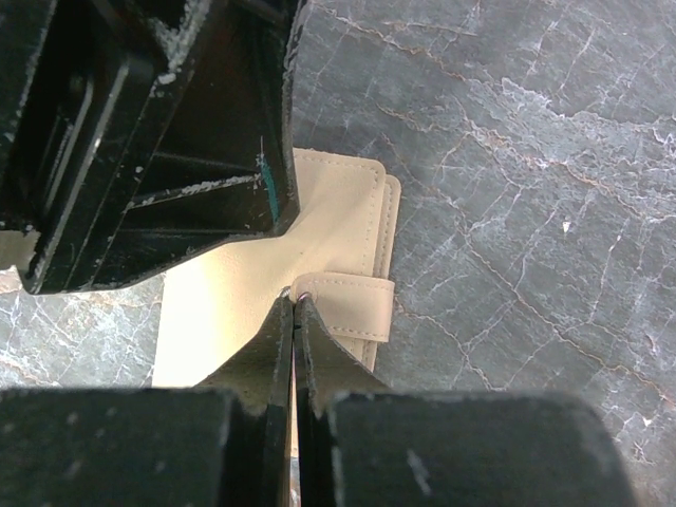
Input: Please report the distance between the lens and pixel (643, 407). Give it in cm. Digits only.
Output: 18
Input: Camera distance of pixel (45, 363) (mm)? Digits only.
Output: 167
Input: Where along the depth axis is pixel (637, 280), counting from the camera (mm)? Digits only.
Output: 183
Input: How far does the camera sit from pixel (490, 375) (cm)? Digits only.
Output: 18
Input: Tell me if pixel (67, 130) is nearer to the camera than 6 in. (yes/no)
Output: Yes
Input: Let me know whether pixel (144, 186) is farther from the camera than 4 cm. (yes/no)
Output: Yes
